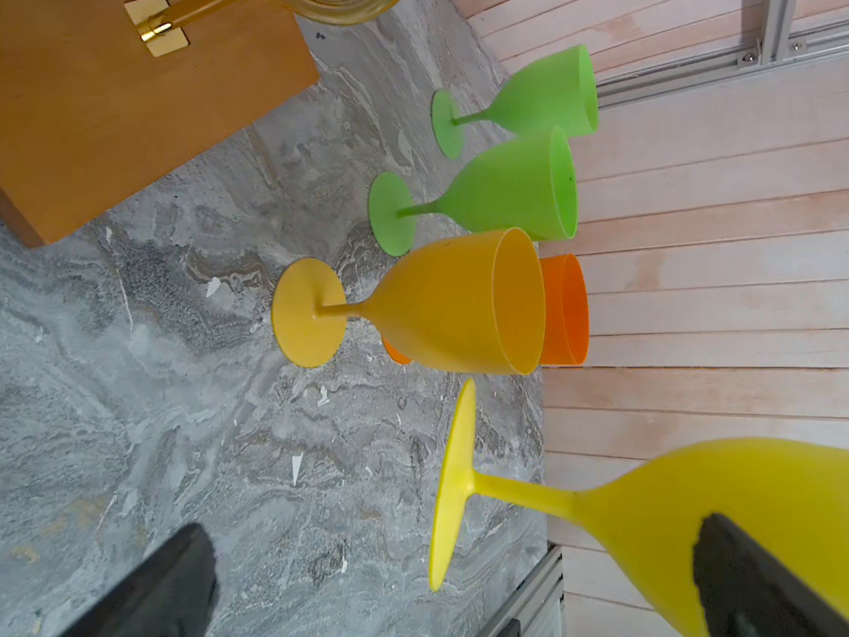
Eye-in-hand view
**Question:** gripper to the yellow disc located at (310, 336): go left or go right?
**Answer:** Left.

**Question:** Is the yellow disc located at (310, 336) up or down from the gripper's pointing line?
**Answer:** Down.

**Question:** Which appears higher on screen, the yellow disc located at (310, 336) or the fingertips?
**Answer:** The yellow disc located at (310, 336).

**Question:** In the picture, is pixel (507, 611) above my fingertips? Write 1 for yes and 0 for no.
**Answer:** 0.

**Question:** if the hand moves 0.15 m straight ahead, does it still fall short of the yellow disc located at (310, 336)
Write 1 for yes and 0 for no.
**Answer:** 1

